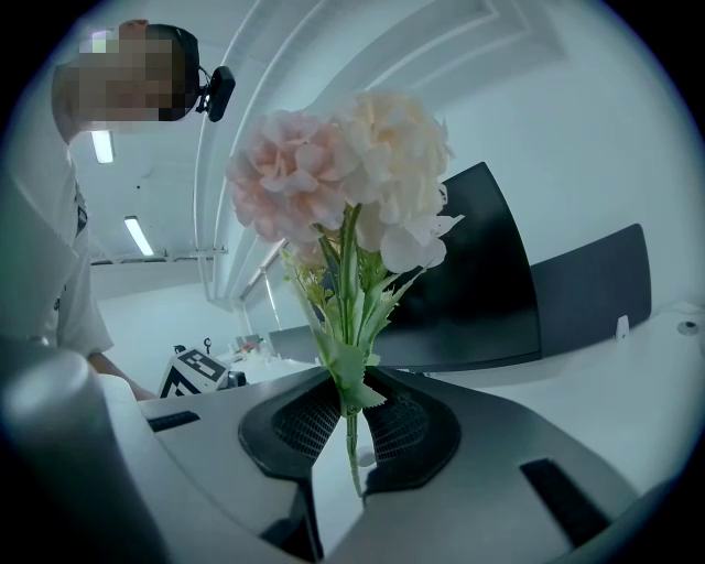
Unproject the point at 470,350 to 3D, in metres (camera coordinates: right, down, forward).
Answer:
(0.230, 0.135, 0.275)

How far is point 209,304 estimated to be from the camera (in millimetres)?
2673

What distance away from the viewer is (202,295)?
103.80 inches

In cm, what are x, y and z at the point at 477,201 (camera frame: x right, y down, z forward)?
(20.3, -13.4, 22.1)

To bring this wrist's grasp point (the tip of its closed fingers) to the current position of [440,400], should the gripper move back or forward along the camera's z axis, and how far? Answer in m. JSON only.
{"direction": "back", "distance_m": 0.050}

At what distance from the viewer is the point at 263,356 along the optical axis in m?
1.22

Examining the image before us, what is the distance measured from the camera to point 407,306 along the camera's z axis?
0.34 meters

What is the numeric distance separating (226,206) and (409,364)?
4.822 ft

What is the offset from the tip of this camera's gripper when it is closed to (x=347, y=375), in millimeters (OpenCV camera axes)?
(3, 0, -19)

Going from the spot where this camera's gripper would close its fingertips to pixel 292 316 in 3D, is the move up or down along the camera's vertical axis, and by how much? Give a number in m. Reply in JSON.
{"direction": "down", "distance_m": 0.274}

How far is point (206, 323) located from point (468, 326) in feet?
12.57

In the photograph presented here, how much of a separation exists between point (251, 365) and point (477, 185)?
5.673 feet

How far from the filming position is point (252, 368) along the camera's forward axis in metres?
1.12

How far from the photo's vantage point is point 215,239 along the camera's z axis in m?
1.30

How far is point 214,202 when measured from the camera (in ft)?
3.15

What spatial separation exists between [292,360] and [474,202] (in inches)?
49.58

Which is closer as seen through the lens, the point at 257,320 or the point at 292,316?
the point at 292,316

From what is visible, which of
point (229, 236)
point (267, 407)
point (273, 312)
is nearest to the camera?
point (267, 407)

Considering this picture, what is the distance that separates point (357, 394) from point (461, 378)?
0.46m

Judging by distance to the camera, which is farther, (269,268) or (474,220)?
(269,268)

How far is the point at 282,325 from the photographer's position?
1.70 m

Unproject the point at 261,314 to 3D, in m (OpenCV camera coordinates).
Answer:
(-1.281, 0.450, 2.122)

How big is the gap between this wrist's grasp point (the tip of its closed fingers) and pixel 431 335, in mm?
280

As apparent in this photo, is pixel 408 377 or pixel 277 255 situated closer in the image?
pixel 408 377

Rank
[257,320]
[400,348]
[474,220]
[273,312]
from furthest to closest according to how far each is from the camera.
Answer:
1. [257,320]
2. [273,312]
3. [400,348]
4. [474,220]

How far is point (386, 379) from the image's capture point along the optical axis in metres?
0.08

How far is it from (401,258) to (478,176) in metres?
0.28
